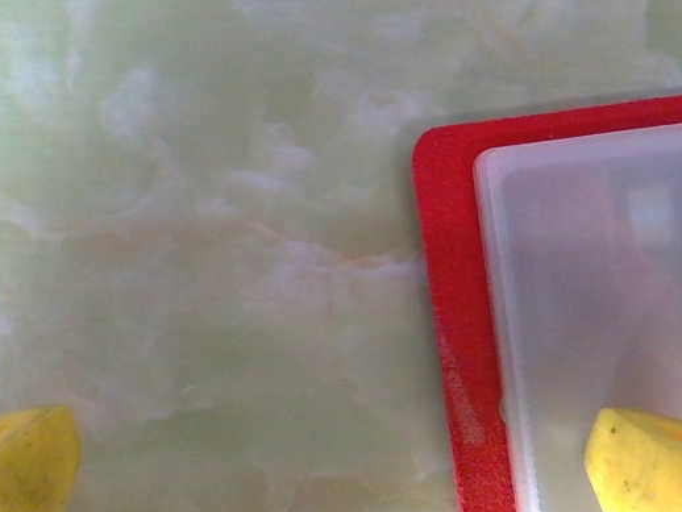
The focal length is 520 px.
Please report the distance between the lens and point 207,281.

Roughly 0.100 metres.

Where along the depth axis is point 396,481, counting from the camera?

Roughly 0.101 metres.

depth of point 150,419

Roughly 0.099 metres.

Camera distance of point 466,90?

Roughly 0.103 metres.

